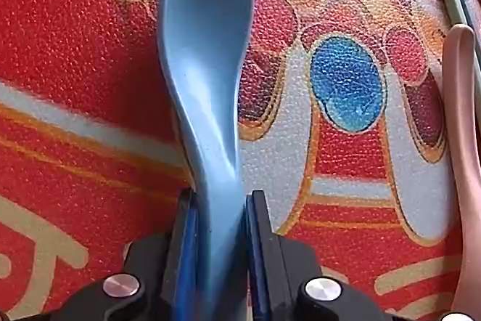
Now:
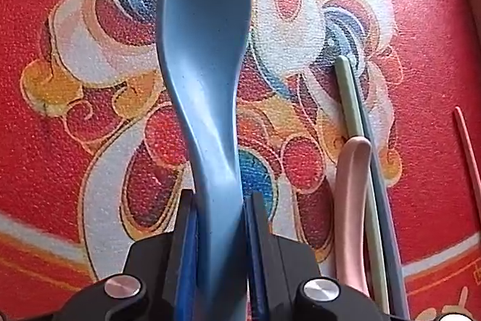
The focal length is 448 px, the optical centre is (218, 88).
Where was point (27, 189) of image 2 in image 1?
[107, 82]
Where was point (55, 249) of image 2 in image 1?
[145, 151]
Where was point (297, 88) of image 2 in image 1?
out of view
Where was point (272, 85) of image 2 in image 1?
out of view
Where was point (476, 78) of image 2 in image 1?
out of view
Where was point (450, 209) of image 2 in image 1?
out of view
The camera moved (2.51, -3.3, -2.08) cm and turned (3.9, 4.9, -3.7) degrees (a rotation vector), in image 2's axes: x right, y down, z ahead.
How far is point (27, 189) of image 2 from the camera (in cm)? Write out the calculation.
In image 1: (107, 82)
Lens distortion: too large to triangulate
Depth by eye ≈ 15.4 cm
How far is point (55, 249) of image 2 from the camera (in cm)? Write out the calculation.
In image 1: (145, 151)
Lens distortion: too large to triangulate
Depth by eye ≈ 15.0 cm
